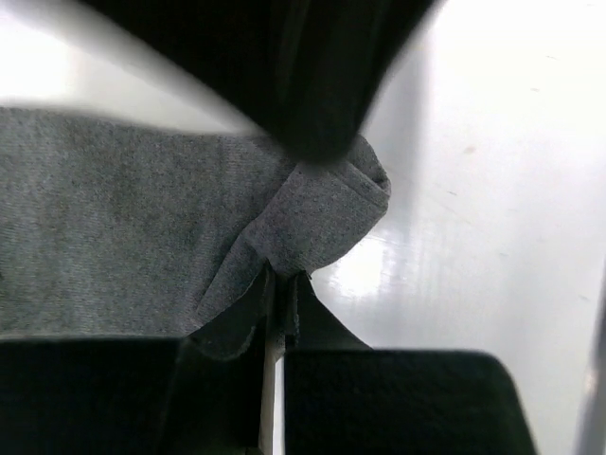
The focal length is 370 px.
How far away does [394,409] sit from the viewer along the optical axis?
0.100 ft

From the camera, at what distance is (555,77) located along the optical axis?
0.532 ft

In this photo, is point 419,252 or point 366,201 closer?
point 366,201

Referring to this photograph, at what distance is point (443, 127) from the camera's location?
161 millimetres

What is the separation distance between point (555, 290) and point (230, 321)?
162 millimetres

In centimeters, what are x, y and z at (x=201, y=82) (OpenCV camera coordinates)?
(-1.8, -2.6, 6.6)

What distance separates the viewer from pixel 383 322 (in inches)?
6.66

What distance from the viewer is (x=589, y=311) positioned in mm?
177

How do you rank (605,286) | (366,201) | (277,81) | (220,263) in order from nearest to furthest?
(277,81) → (366,201) → (220,263) → (605,286)

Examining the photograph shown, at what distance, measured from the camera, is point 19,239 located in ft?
0.487

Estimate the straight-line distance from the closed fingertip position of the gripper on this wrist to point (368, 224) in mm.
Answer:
39

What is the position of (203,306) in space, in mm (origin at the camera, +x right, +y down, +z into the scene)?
(-41, 32, 155)

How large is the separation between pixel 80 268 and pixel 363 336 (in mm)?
125

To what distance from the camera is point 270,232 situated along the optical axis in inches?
5.59

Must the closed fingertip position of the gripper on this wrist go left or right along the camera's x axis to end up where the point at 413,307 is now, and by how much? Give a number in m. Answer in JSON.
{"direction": "right", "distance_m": 0.057}

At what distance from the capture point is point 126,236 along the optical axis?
0.499 ft

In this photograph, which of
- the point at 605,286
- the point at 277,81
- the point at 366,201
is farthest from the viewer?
the point at 605,286

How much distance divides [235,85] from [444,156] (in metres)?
0.120

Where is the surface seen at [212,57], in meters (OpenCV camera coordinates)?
(-0.015, -0.030, 0.063)

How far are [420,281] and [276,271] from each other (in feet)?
0.233

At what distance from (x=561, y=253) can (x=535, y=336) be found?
4.2 cm

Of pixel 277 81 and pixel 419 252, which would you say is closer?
pixel 277 81

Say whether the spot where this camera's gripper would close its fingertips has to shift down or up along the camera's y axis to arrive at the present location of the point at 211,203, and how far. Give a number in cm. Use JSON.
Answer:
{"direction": "up", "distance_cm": 2.9}

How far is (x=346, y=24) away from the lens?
0.068 meters

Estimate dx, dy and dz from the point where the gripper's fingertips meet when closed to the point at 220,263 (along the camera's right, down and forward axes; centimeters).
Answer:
(-2.8, -0.4, 0.6)

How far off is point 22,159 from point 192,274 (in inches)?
3.19

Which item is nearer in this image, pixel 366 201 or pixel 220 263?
pixel 366 201
